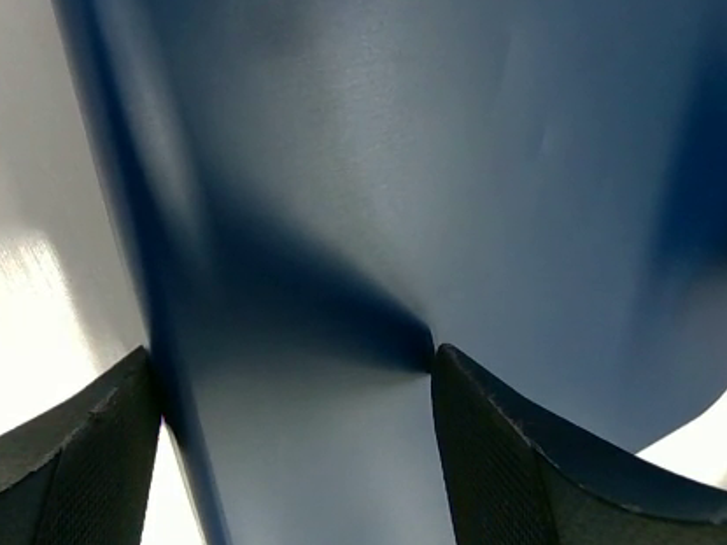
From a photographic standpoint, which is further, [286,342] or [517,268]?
[517,268]

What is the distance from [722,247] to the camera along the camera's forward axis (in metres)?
0.202

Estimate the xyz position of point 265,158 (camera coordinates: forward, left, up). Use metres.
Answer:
(0.109, 0.016, 0.018)

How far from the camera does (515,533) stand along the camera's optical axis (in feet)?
0.294

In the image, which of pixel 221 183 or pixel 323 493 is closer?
pixel 221 183

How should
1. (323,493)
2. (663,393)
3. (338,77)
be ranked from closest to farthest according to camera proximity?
(338,77) < (323,493) < (663,393)

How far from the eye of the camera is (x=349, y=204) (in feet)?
0.400

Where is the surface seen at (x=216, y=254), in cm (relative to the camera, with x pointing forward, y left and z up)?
(11.2, 2.4, 0.3)

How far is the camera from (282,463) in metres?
0.141

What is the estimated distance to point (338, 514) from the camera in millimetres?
158

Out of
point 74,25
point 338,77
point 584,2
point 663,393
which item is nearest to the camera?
point 74,25

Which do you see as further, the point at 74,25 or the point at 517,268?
the point at 517,268

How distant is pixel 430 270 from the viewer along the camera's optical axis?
5.52 inches

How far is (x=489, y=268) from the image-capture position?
15.0cm

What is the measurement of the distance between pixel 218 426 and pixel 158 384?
0.045 ft

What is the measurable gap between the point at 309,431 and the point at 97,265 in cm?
7.2

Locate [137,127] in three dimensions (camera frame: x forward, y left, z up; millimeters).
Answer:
(97, 33, 21)

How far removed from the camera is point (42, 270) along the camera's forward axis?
0.533 ft

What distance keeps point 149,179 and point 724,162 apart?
150mm

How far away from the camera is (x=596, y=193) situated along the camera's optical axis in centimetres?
15.9

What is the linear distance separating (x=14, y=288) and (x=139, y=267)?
0.071 meters

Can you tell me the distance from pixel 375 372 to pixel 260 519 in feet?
0.132
